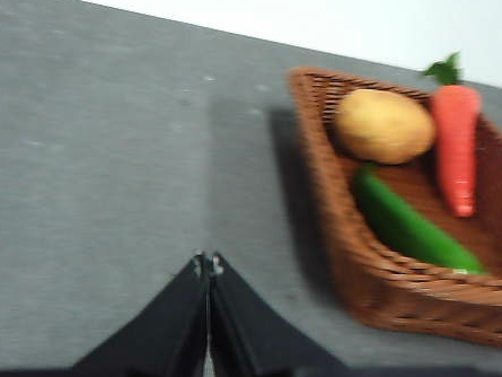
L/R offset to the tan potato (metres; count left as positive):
-0.14
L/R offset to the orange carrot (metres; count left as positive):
-0.21
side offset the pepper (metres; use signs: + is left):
-0.13
